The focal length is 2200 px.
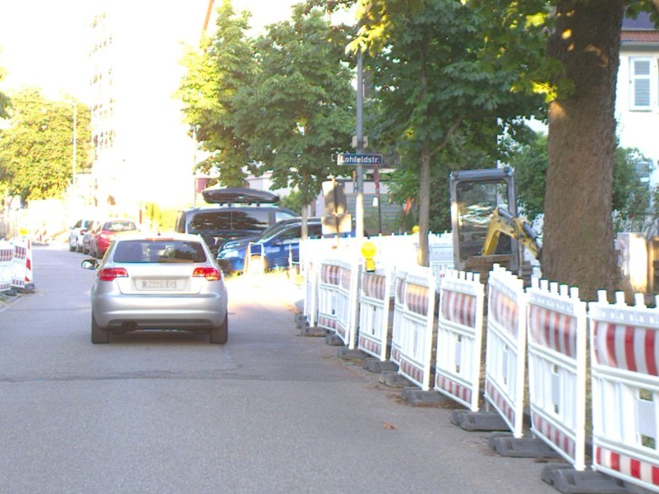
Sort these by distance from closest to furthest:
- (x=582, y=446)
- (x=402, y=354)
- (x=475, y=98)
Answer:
1. (x=582, y=446)
2. (x=402, y=354)
3. (x=475, y=98)

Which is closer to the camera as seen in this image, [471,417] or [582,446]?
[582,446]

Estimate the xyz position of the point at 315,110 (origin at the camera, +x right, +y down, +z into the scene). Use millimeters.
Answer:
(-365, -3554, 57370)

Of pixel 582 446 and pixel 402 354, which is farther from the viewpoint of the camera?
pixel 402 354

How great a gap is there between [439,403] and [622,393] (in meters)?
6.09

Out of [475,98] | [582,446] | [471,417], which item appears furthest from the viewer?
[475,98]

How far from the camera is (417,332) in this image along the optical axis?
23.1 meters

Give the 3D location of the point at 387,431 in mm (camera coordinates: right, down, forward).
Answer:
(420, 1335, 16007)

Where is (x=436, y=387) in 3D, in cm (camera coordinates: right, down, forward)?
(92, 121, 1906)

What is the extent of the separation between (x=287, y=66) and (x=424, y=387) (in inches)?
1482

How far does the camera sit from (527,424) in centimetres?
1572

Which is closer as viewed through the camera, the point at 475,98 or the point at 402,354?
the point at 402,354

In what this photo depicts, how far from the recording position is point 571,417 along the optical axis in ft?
46.4

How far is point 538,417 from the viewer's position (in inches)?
591

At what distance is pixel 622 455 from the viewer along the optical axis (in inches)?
498

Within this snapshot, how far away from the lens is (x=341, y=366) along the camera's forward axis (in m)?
23.1

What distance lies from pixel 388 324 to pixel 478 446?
380 inches

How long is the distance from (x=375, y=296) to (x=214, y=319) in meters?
2.53

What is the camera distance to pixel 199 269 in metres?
27.0

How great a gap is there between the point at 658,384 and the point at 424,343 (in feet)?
29.7

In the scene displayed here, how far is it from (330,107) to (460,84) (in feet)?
56.3

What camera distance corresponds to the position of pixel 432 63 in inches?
1577

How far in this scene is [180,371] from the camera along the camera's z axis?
21840mm
